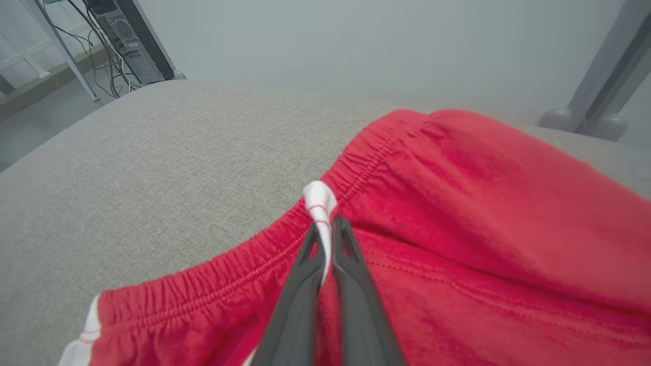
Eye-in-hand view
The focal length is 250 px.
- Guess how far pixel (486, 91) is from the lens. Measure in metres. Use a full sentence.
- From the viewpoint of this photo, pixel (486, 91) is 0.422m away.
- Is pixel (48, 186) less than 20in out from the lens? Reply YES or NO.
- YES
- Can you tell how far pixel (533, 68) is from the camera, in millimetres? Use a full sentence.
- The distance between the lens and pixel (533, 68) is 369mm.
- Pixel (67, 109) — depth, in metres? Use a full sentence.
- Pixel (67, 109) appears at a camera distance of 1.125m.
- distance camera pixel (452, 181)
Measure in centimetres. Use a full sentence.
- In camera coordinates, pixel (452, 181) has a depth of 11.7cm.
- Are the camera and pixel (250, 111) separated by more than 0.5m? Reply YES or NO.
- NO
